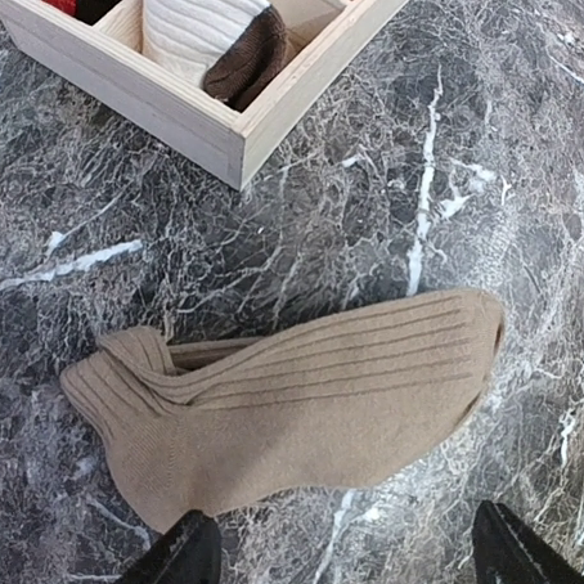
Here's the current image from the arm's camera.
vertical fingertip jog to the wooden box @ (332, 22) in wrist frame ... up by 0.125 m
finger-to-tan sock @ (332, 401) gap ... 0.073 m
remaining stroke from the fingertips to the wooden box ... 0.121 m
